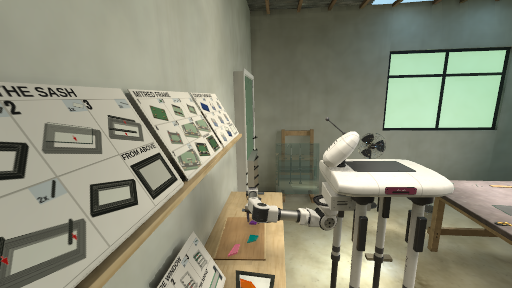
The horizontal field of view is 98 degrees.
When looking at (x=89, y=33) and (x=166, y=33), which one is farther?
(x=166, y=33)

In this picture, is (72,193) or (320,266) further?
(320,266)

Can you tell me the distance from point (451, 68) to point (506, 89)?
35.17 inches

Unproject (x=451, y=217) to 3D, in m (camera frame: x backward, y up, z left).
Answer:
(-3.255, -1.065, -2.833)

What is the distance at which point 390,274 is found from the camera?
2243 millimetres

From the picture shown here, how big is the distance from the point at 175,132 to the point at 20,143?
16.55 inches

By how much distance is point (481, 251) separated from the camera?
8.343 ft

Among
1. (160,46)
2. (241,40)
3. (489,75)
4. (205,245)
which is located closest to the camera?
(160,46)

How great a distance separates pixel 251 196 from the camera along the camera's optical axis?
1402 mm

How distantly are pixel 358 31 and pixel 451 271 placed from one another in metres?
3.381

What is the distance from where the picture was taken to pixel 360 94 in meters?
3.789

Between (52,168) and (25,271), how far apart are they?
0.465 ft

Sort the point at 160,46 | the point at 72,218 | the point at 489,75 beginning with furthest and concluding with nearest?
the point at 489,75 > the point at 160,46 > the point at 72,218

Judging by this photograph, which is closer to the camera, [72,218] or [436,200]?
[72,218]

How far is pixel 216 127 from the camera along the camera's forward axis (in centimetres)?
113.2

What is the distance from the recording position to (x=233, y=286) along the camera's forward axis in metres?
1.090

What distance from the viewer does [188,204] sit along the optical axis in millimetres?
1155

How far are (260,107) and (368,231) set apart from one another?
2506 millimetres

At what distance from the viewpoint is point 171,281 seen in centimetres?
83.3

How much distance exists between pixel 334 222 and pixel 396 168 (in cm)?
41.9

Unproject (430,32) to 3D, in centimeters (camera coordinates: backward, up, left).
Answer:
(-350.7, 174.1, -272.5)

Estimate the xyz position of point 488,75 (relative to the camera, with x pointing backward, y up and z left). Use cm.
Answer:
(-358.7, 109.4, -371.4)

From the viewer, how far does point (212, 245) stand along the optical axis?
1397mm
